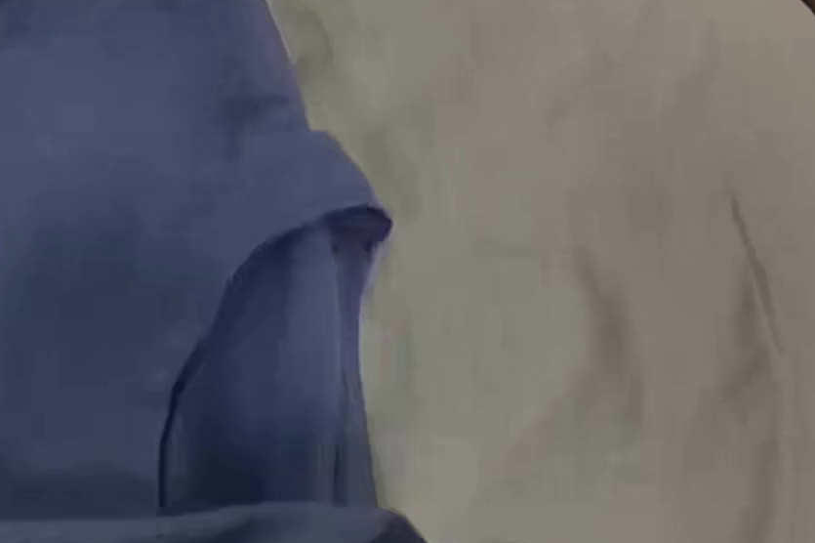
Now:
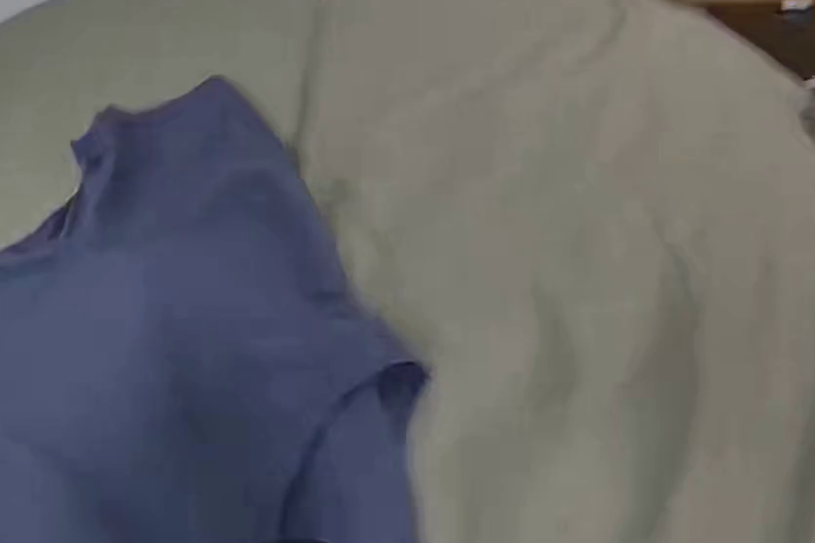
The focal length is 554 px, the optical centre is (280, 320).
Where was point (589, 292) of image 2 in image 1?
[653, 267]
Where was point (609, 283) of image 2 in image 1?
[677, 258]
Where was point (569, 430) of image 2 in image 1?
[624, 480]
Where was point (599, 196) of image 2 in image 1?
[659, 130]
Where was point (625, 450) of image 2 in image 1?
[688, 514]
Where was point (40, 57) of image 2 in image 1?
out of view
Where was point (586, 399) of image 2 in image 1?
[647, 434]
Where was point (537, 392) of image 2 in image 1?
[585, 417]
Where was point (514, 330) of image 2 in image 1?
[556, 313]
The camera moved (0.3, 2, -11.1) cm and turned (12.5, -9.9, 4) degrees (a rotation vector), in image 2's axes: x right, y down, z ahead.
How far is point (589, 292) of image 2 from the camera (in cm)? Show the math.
In image 1: (653, 267)
Lens distortion: too large to triangulate
Depth by eye ≈ 25.8 cm
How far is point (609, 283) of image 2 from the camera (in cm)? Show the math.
In image 1: (677, 258)
Lens distortion: too large to triangulate
Depth by eye ≈ 25.7 cm
